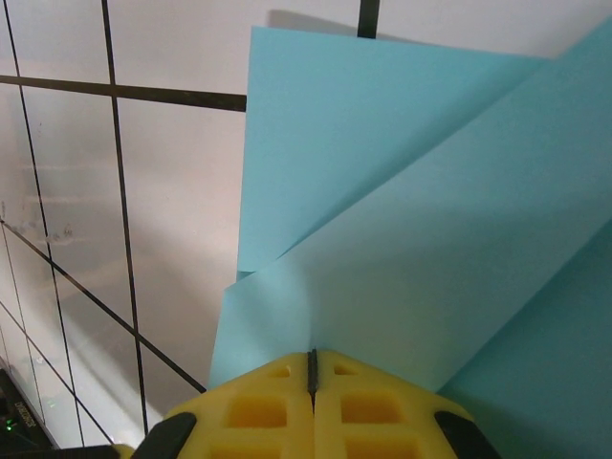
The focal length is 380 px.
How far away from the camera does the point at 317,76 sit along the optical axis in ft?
0.243

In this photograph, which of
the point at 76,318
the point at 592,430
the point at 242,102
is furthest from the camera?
the point at 76,318

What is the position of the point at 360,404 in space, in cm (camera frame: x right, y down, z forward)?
(1.0, 3.2, 7.1)

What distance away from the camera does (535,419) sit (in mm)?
64

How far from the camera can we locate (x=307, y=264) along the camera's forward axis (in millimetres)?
88

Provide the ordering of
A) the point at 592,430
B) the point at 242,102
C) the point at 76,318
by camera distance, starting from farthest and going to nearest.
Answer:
1. the point at 76,318
2. the point at 242,102
3. the point at 592,430

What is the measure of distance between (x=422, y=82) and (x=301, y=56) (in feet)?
0.085

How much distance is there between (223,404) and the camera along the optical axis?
0.219ft

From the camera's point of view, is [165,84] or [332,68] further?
[165,84]

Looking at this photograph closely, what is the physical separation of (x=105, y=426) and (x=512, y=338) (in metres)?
0.247

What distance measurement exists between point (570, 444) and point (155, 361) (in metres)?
0.145

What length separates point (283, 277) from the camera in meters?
0.094

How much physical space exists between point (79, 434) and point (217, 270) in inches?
9.88

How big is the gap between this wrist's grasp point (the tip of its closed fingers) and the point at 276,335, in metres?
0.015

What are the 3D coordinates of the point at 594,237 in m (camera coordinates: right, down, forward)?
(0.041, 0.001, 0.053)

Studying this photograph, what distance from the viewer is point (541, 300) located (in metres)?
0.059

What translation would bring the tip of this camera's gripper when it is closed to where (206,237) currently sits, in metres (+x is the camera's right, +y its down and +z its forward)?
(-0.032, -0.033, 0.021)

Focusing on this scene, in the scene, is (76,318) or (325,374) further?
(76,318)

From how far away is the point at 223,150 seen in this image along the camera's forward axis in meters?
0.100

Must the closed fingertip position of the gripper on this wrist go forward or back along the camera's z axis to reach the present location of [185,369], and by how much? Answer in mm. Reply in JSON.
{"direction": "forward", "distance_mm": 49}

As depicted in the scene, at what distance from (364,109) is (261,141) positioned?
0.028m

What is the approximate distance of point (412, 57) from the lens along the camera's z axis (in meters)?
0.063

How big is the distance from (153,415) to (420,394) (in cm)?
15.0

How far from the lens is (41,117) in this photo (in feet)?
0.589

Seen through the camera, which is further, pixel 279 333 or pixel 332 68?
pixel 279 333

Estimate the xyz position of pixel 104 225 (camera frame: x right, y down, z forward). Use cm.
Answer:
(-8.6, -0.4, 16.0)

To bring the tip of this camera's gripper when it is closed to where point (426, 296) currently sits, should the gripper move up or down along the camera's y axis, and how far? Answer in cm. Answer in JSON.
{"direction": "up", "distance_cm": 2.2}
